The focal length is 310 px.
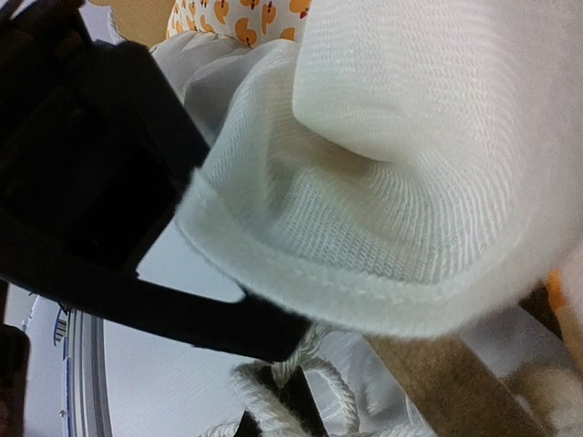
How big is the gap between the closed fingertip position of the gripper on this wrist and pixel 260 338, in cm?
4.6

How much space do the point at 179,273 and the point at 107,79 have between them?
228 millimetres

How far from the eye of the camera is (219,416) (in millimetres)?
163

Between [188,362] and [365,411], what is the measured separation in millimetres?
137

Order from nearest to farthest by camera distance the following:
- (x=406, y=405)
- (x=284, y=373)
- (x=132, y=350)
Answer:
(x=284, y=373) → (x=406, y=405) → (x=132, y=350)

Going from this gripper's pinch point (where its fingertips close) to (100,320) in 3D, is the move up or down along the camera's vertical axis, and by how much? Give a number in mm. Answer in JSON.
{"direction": "down", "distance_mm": 78}

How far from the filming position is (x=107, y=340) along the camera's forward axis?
305 mm

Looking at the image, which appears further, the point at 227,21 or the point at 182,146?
the point at 227,21

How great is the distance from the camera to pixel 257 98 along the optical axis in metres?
0.06

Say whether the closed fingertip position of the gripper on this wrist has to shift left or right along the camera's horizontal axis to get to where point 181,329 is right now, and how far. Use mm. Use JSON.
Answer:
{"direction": "left", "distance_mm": 19}

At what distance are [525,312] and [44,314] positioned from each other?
0.83 meters

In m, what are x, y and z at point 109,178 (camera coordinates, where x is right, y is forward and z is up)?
(-0.041, 0.065, 0.009)

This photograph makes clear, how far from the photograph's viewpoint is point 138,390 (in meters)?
0.23

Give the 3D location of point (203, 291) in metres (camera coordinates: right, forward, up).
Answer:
(-0.062, 0.230, -0.056)

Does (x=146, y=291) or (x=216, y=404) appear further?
(x=216, y=404)

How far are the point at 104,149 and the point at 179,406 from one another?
0.644ft

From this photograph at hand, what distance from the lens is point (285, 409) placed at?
0.07 m

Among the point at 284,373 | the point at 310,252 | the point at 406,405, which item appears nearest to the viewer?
the point at 310,252

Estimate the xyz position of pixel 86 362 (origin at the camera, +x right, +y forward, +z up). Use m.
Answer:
(-0.242, 0.301, -0.175)

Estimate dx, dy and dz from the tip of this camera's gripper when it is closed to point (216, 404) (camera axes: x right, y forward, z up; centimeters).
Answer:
(-4.2, 7.6, -6.4)

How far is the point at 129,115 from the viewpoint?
0.06 metres

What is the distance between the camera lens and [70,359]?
1.082 feet

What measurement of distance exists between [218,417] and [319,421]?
135 mm

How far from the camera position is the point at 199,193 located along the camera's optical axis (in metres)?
0.05

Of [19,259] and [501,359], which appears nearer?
[19,259]

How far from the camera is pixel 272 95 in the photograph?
62 millimetres

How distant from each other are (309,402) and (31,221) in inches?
3.04
